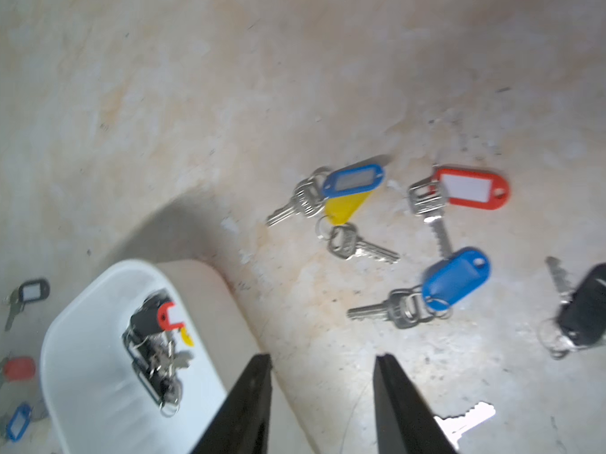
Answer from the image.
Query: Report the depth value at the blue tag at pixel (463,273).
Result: Around 19.9 centimeters.
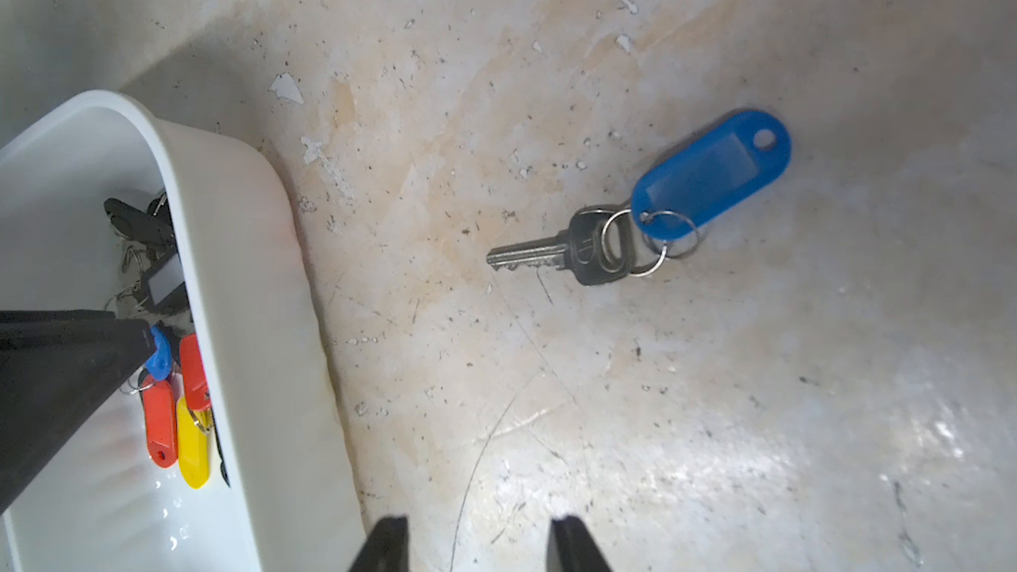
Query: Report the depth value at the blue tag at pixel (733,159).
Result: Around 15.3 centimeters.
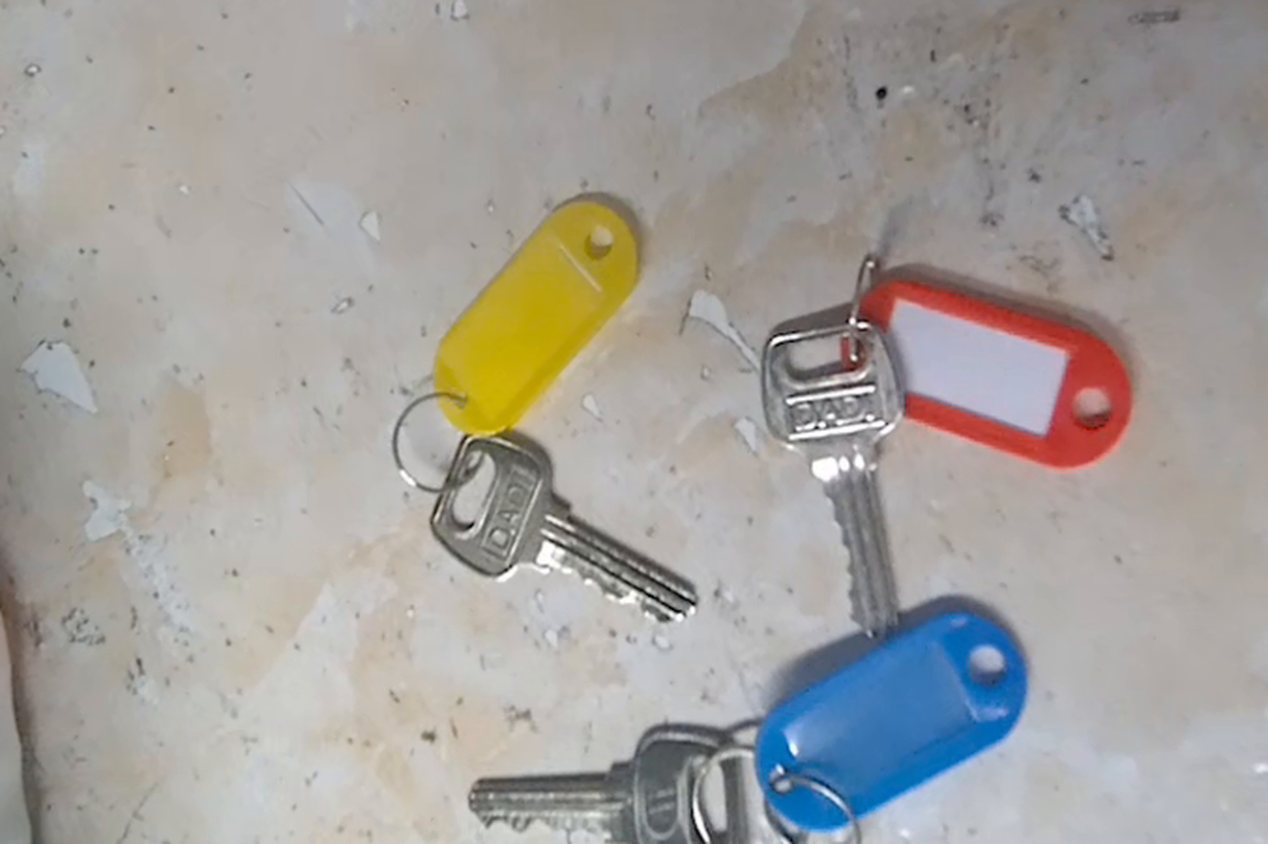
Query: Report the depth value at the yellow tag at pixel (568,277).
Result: Around 23.6 centimeters.
